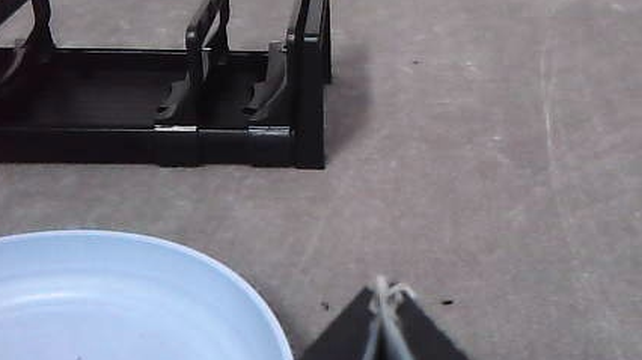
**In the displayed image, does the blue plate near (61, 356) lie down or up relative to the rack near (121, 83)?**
down

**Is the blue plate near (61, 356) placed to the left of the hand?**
yes

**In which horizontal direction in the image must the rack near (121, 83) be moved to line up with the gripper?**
right

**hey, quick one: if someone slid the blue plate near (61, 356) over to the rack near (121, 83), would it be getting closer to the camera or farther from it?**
farther

